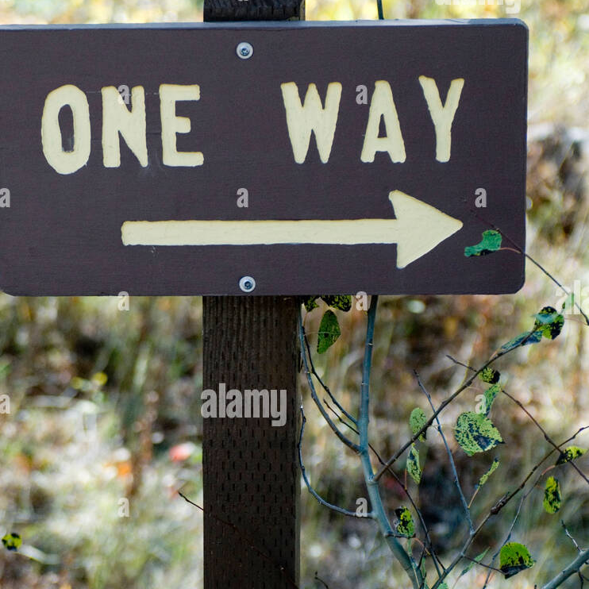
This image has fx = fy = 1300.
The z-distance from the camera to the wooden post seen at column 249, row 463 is 125 cm.
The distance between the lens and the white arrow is 118 cm.
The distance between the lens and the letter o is 118 cm.
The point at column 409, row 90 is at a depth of 117 cm.
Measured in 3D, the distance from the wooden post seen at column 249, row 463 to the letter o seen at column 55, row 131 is 36 cm.
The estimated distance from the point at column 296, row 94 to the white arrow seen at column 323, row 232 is 13 cm.
